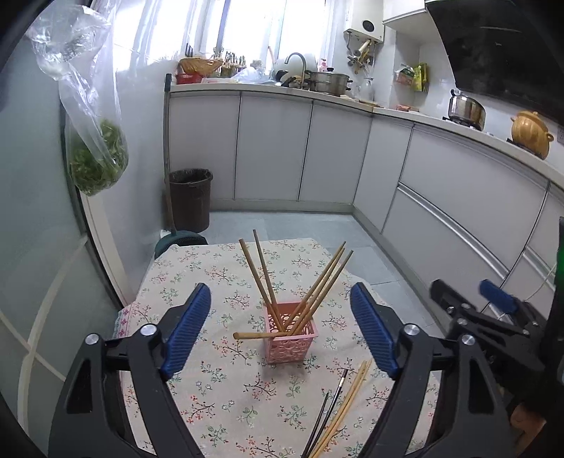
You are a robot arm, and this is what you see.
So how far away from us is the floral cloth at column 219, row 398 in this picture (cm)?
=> 26.6 centimeters
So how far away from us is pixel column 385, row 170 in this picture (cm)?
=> 110.6 centimeters
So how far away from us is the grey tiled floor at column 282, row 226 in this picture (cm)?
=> 128.7 centimeters
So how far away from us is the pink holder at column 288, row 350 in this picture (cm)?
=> 32.4 centimeters
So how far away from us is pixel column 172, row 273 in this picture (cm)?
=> 49.0 centimeters
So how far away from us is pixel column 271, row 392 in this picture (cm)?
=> 29.1 centimeters
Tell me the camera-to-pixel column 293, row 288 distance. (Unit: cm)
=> 50.3 centimeters
